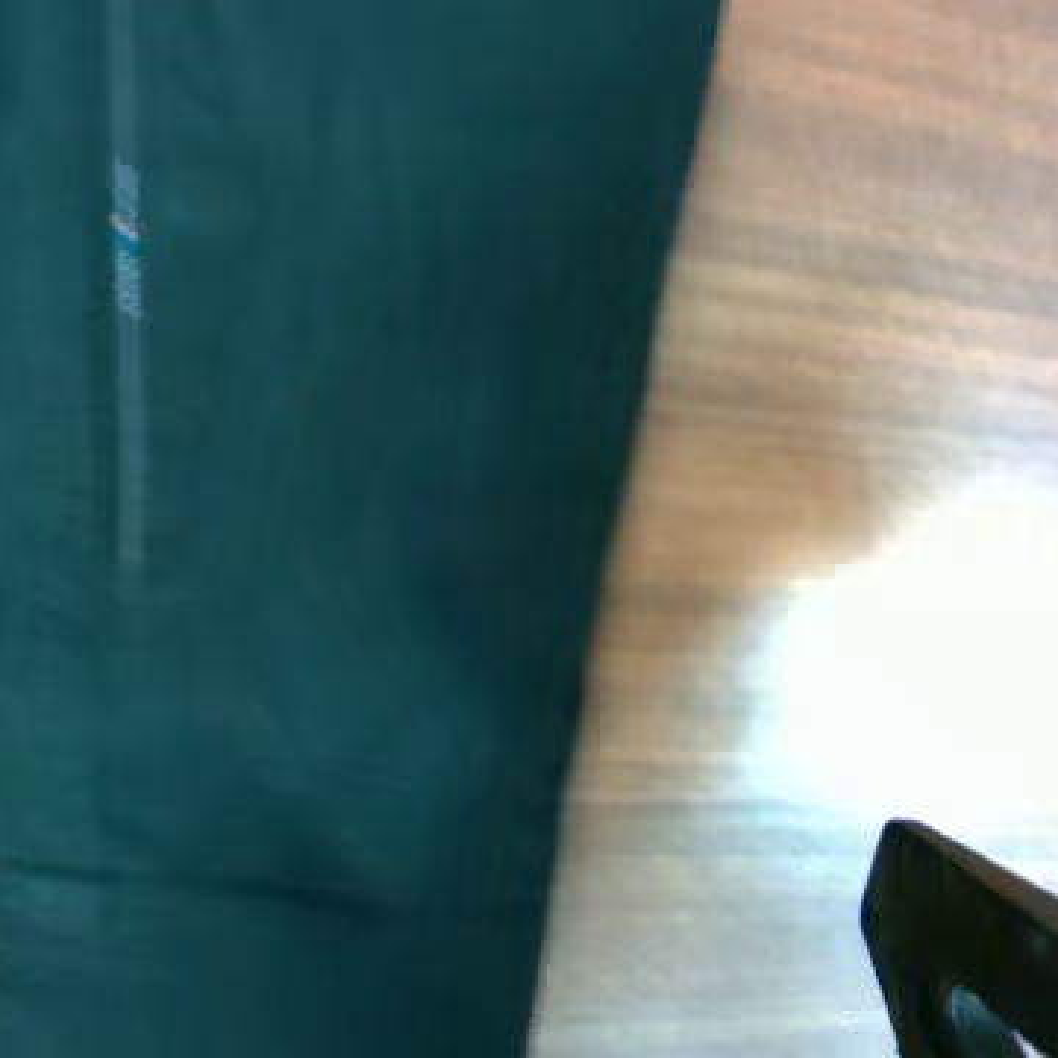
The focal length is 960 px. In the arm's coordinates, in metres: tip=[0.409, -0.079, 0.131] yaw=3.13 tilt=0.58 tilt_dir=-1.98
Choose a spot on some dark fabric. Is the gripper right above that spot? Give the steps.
Dark fabric: at (69, 430)
Going straight down, the gripper lands at: (265, 707)
Error right in the picture: about -0.048 m
Error up in the picture: about 0.065 m
Picture right, in the arm's axes = (cos(yaw), sin(yaw)) = (cos(3.13), sin(3.13)) = (-1.000, 0.012)
Picture up, in the arm's axes = (-sin(yaw), cos(yaw)) = (-0.012, -1.000)
Move = error right * picture right + error up * picture up = -0.048 * (-1.000, 0.012) + 0.065 * (-0.012, -1.000) = (0.047, -0.066) m
Goal = tip + move = (0.409, -0.079) + (0.047, -0.066) = (0.456, -0.145) m
Distance to move = sqrt(0.047^2 + (-0.066)^2) = 0.081 m
Lined up (within 0.02 m)? 0.081 >= 0.02, so no
